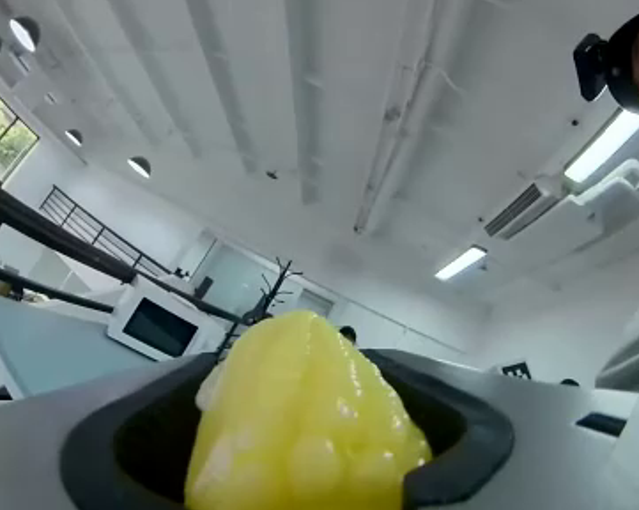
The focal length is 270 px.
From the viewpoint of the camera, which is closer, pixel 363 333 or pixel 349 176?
pixel 349 176

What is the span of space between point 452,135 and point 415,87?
70.5 centimetres

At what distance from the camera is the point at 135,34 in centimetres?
270.6

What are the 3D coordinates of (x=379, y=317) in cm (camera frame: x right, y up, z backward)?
(107.0, -111.9, -474.0)

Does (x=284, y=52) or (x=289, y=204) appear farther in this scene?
(x=289, y=204)

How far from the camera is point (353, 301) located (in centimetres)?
483.5

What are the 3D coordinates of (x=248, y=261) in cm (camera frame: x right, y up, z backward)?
(-172.9, -17.1, -641.9)

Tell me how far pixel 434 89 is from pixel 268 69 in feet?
6.874

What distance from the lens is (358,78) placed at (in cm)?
249.2

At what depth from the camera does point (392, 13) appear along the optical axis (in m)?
1.730

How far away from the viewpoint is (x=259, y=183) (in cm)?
566.5

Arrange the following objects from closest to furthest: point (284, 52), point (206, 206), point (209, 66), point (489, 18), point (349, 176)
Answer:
point (489, 18) → point (284, 52) → point (209, 66) → point (349, 176) → point (206, 206)

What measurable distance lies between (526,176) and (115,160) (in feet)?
27.457

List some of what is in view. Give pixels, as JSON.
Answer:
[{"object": "cob", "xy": [300, 455]}]

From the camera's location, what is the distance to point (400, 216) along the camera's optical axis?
4.202 metres

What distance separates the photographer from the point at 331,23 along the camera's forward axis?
2027 mm

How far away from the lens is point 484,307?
15.399 ft

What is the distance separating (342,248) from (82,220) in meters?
6.363
